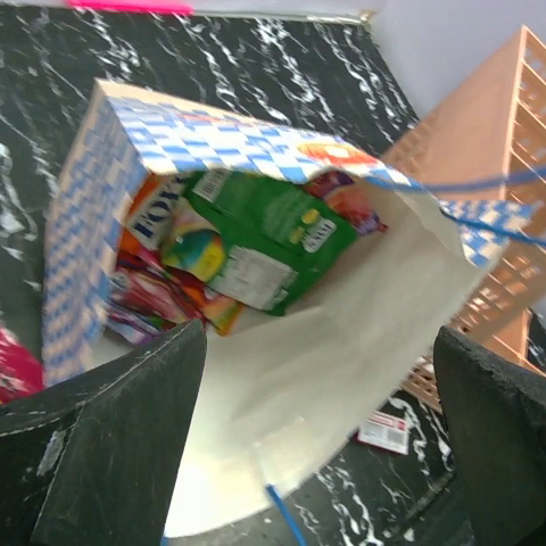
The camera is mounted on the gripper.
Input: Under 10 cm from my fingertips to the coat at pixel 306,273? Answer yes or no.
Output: I don't see any coat in this image.
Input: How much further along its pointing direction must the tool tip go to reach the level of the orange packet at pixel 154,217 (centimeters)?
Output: To be level with the orange packet at pixel 154,217, the gripper must still advance 22.3 cm.
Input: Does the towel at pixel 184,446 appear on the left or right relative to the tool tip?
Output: I can't find the towel in this picture.
